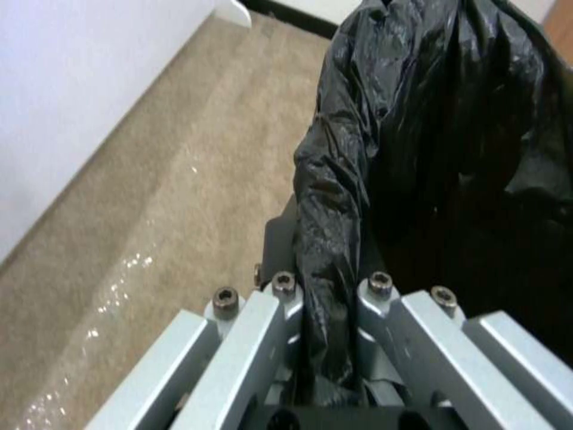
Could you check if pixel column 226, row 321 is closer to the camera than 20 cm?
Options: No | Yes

Yes

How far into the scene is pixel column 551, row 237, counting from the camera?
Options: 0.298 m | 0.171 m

0.171 m

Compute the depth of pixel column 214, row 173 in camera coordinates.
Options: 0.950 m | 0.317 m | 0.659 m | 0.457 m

0.659 m

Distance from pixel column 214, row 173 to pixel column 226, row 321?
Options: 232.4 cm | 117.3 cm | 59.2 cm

59.2 cm

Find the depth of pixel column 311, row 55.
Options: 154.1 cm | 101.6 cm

101.6 cm

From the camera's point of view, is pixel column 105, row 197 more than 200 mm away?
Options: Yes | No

Yes

